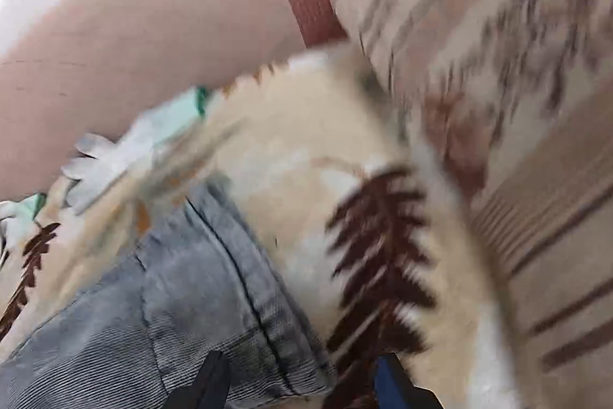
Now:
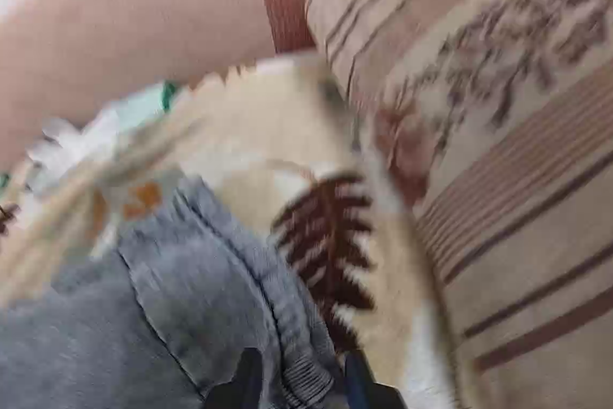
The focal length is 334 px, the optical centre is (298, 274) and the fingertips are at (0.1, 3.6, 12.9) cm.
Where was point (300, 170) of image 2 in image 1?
[349, 166]
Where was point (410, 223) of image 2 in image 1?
[469, 217]
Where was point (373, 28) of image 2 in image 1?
[406, 16]
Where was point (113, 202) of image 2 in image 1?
[156, 213]
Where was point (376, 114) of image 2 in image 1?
[423, 104]
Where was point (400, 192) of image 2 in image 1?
[457, 185]
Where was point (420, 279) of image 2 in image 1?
[484, 274]
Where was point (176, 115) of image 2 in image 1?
[213, 120]
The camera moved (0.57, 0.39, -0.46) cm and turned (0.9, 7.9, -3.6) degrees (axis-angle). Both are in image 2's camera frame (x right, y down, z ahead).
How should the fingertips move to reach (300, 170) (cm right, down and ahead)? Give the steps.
Same point in image 1: (349, 166)
Lens distortion: small
With the camera's turn undone = (349, 166) rotated by (-0.9, -7.9, 3.6) degrees = (309, 175)
Parallax in x = 309 − 300 = 9 px, too small to triangulate
Depth ≈ 18.9 cm
Right of the camera ≈ 0.1 cm
Down from the camera ≈ -6.1 cm
Offset = (right, down, depth) − fingertips = (0.1, -6.1, 18.9) − (0.1, 3.6, 12.9) = (0.0, -9.7, 6.0) cm
Would the fingertips close on that exact spot? no
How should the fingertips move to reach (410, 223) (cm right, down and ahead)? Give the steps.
Same point in image 1: (469, 217)
Lens distortion: too large to triangulate
Depth ≈ 14.9 cm
Right of the camera ≈ 5.2 cm
Down from the camera ≈ -2.3 cm
Offset = (right, down, depth) − fingertips = (5.2, -2.3, 14.9) − (0.1, 3.6, 12.9) = (5.1, -5.9, 2.0) cm
Would the fingertips close on that exact spot? no
